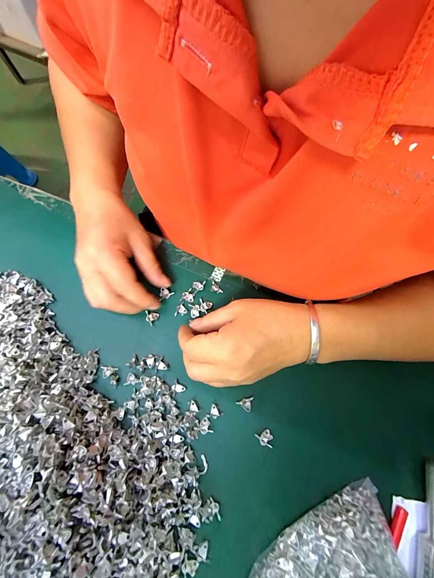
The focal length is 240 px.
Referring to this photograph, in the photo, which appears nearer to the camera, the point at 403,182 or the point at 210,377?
the point at 403,182

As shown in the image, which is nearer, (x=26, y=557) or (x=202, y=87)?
(x=202, y=87)

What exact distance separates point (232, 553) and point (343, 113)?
32.8cm

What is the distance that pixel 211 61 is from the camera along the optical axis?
118mm

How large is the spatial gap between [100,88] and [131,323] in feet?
0.759

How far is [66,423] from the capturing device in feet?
0.679

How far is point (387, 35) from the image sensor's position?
0.291ft

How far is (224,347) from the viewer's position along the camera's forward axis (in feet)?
0.624

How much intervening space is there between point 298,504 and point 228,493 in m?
0.065

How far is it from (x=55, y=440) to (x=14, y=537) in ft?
0.183

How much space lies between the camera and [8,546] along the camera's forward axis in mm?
163

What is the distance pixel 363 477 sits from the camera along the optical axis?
232 mm

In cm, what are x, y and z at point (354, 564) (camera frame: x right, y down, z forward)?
(10.8, 21.7, 19.2)

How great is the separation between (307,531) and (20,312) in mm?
340

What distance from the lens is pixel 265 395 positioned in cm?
25.3

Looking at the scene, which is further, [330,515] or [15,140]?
[15,140]

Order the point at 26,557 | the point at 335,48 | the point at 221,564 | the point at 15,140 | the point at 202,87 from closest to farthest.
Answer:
1. the point at 335,48
2. the point at 202,87
3. the point at 26,557
4. the point at 221,564
5. the point at 15,140

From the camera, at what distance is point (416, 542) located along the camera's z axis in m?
0.214

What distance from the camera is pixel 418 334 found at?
196 millimetres

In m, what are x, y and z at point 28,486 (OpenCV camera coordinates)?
(-0.136, 0.142, 0.176)

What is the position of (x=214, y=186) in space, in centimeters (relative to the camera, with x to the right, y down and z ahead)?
(-0.2, -7.5, 17.8)

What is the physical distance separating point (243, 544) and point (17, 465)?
7.82 inches

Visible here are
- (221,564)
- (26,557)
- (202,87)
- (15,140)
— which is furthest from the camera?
(15,140)
